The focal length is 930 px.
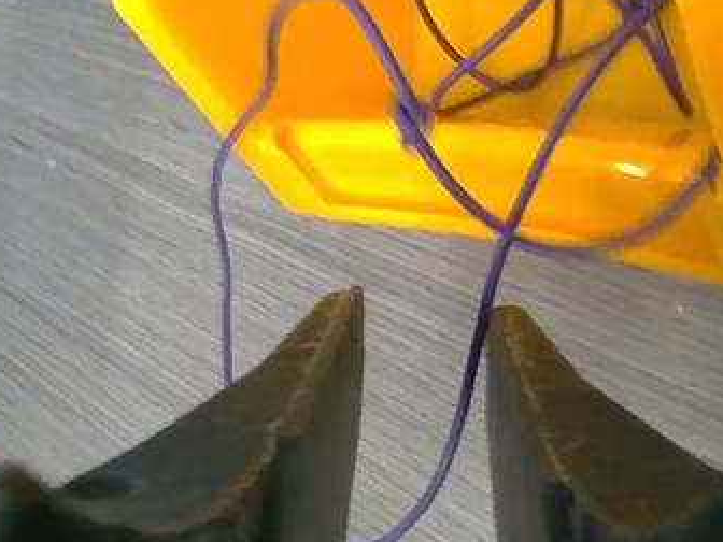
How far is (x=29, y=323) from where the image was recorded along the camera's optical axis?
35.9 centimetres

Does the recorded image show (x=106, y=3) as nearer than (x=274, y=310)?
No

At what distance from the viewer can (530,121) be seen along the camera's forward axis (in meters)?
0.202

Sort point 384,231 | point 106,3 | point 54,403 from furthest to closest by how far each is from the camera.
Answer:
point 54,403, point 106,3, point 384,231

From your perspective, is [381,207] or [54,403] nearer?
[381,207]

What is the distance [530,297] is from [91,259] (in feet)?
0.583

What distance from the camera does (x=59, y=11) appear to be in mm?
337

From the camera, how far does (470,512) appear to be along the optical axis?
22.3 centimetres

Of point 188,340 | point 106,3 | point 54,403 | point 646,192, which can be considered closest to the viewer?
point 646,192

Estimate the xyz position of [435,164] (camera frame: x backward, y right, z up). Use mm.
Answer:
(-163, 13, 19)

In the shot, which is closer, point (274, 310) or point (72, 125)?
point (274, 310)

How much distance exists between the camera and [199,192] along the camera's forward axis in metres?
0.287

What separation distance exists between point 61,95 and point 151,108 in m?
0.055

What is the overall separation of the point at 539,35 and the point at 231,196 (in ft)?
0.371

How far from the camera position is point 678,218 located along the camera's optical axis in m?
0.141

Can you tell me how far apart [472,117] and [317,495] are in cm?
13.3

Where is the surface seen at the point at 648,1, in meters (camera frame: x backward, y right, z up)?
(-0.180, 0.058, 0.054)

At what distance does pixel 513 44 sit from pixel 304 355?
0.114m

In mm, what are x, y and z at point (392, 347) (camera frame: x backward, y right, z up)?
(-237, 8, -19)

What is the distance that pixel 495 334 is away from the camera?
128mm

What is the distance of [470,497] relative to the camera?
222 millimetres

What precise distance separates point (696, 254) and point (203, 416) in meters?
0.086

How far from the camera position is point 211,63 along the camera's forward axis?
0.597ft
